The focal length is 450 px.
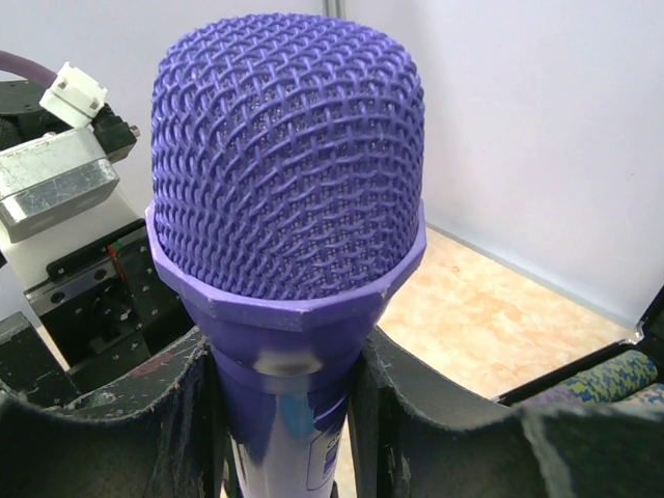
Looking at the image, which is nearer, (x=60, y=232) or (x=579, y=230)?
(x=60, y=232)

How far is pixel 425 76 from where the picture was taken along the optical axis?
76.0cm

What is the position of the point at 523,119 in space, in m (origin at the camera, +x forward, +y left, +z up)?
(0.653, -0.270, 0.183)

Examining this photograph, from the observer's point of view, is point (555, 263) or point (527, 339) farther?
point (555, 263)

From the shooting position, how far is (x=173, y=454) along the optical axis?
0.07m

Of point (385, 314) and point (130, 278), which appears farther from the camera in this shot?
point (385, 314)

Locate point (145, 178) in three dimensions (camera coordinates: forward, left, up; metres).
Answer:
(0.766, 0.326, 0.123)

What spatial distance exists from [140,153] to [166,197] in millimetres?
750

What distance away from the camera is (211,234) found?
0.07m

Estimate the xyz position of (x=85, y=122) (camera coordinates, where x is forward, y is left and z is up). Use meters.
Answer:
(0.162, 0.092, 0.047)

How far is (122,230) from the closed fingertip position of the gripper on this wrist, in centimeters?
9.8

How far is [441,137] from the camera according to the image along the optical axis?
0.79m

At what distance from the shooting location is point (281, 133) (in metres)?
0.06

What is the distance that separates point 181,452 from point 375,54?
0.07 m

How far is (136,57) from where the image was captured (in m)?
0.68

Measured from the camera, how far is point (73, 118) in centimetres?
16.0

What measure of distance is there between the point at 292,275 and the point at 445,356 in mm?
562

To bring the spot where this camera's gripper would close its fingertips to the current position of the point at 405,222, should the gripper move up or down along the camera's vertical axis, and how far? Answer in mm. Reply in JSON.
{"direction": "up", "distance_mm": 26}

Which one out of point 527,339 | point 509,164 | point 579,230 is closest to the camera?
point 527,339

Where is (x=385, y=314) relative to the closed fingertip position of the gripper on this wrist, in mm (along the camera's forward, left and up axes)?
(519, -92, -75)

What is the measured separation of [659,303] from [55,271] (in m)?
0.60

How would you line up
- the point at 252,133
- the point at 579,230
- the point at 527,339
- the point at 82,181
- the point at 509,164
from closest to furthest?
the point at 252,133 → the point at 82,181 → the point at 527,339 → the point at 579,230 → the point at 509,164

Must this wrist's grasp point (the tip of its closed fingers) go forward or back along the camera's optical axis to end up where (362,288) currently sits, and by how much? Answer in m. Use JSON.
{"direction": "back", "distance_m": 0.072}

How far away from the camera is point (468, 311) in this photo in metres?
0.66

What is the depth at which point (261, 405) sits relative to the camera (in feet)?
0.32

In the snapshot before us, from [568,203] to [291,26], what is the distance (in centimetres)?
66.9

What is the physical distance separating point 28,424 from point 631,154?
663 millimetres
